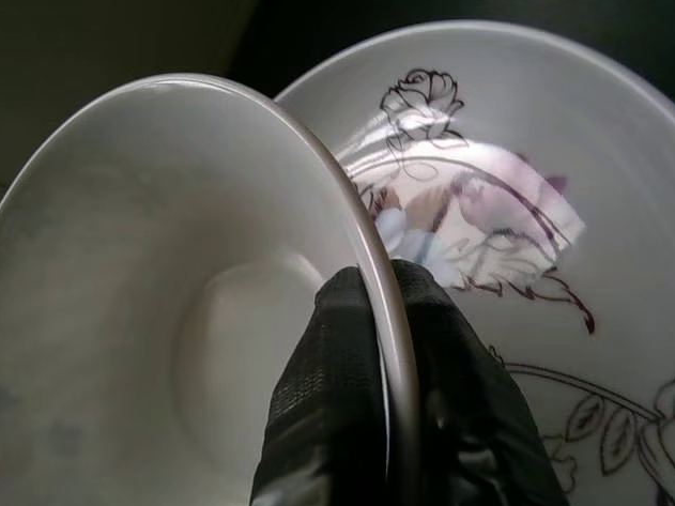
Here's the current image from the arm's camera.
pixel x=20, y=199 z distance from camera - 0.118 m
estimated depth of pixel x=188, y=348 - 0.144 m
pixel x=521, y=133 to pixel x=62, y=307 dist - 0.146 m
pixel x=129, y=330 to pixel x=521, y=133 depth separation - 0.021 m
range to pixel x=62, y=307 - 0.133 m
